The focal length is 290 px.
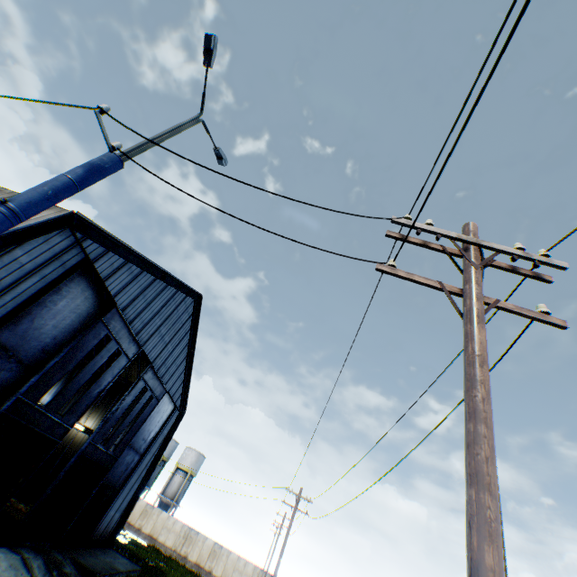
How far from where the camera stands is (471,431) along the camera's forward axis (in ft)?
8.02

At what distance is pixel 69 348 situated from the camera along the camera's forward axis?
13.8m

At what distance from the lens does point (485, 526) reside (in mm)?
1984

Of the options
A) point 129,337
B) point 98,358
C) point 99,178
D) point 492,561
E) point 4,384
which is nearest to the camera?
point 492,561

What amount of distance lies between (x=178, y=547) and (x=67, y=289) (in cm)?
4246

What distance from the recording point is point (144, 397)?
840 inches

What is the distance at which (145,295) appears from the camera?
17953 mm

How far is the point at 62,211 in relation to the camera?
11.7 meters

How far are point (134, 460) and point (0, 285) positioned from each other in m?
19.1

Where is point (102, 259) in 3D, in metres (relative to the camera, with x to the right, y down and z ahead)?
(-9.10, -1.43, 14.11)

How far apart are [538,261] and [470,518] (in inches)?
137

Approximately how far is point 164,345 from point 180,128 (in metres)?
20.1

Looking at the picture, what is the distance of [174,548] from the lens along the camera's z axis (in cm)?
3809

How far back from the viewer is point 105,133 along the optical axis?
3.52m

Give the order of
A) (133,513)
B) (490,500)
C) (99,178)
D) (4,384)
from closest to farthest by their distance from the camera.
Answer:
(490,500) < (99,178) < (4,384) < (133,513)

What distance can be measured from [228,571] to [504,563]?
164 ft

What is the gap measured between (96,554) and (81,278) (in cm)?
2040

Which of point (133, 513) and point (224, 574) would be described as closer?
point (224, 574)

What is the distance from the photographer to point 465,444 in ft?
7.98

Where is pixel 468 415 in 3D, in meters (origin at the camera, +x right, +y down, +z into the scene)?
(1.60, 1.13, 2.56)

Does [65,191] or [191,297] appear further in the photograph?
[191,297]

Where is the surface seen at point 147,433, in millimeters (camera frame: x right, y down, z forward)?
(-11615, 11912, 23750)

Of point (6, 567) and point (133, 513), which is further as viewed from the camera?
point (133, 513)
